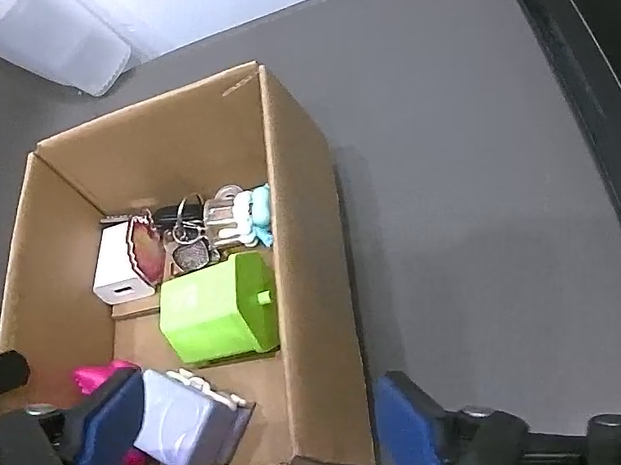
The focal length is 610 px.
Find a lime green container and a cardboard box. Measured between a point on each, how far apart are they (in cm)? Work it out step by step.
Lime green container: at (216, 313), depth ≈ 29.9 cm
Cardboard box: at (234, 127), depth ≈ 33.5 cm
Offset in the image plane ≈ 9.9 cm
Depth offset = 33.5 − 29.9 = 3.6 cm
Total distance = √(offset in the image plane² + depth offset²) = √(9.9² + 3.6²) = 10.5 cm
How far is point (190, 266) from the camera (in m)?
0.357
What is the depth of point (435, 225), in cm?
33.7
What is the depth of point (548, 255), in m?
0.307
